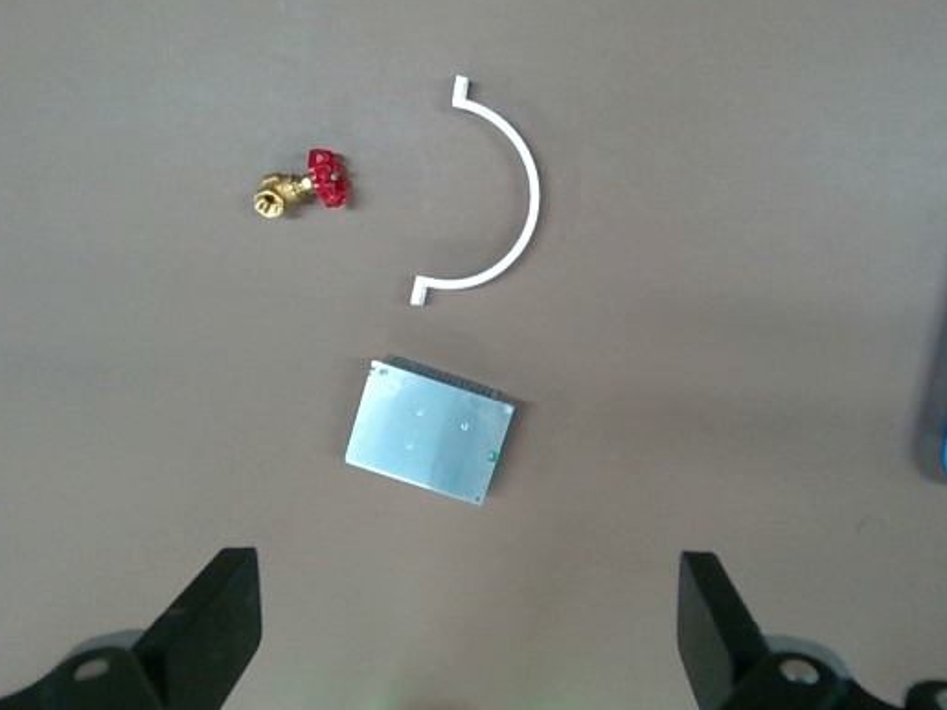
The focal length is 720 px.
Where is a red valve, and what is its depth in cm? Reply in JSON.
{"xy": [330, 175], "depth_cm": 59.2}
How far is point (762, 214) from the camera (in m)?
0.620
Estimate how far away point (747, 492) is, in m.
0.662
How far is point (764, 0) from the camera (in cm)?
59.1
